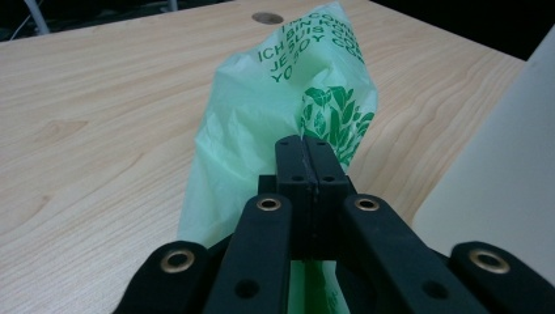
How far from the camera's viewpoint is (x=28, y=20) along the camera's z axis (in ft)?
4.97

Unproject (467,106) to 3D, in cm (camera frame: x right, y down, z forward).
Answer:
(21.9, -5.8, 32.4)

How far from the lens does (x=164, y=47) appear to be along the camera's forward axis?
1.106 ft

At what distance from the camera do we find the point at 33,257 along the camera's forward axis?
157 mm

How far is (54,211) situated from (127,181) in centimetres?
4.5

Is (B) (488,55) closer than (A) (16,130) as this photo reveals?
No

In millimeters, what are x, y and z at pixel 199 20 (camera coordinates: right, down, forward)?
(-112, -196, 405)

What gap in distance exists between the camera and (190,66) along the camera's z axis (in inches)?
12.44

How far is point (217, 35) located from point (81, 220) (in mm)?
286

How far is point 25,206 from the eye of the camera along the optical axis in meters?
0.18

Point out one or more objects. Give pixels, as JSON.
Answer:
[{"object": "pale green bag", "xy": [275, 110]}]

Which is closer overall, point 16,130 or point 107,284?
point 107,284

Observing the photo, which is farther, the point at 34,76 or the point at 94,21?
the point at 94,21

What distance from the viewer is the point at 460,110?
1.037ft

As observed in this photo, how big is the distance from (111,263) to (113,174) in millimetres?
68

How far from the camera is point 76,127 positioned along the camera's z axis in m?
0.23

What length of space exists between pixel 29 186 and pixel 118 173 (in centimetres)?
5.4

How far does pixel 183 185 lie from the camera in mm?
203
